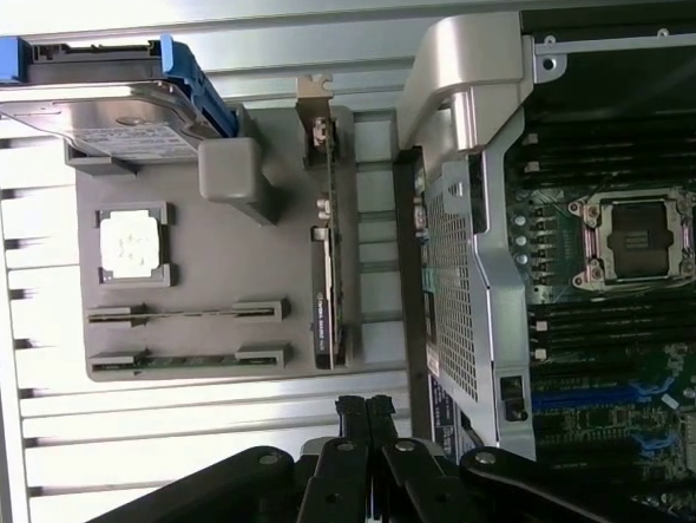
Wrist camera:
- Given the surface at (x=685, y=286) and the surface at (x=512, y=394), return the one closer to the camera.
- The surface at (x=512, y=394)
